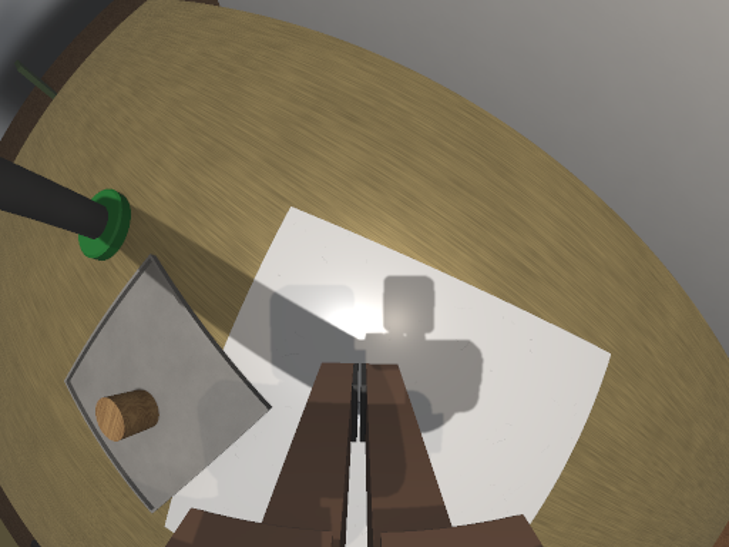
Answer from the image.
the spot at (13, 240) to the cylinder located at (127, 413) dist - 47.8 centimeters
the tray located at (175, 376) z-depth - 26.8 centimeters
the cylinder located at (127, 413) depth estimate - 21.4 centimeters
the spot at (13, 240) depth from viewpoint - 31.2 centimeters
